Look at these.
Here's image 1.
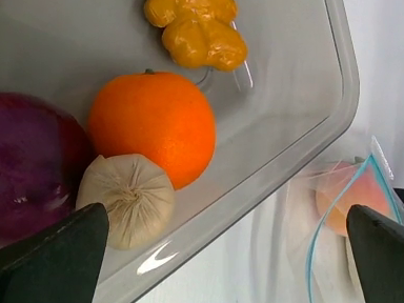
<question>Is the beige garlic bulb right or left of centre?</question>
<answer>left</answer>
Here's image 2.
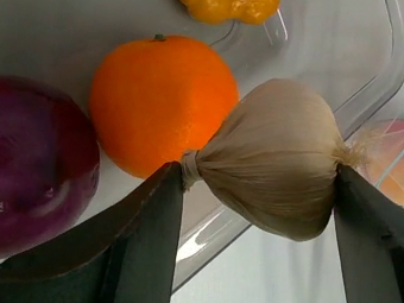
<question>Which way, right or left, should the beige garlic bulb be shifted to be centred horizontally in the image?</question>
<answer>left</answer>
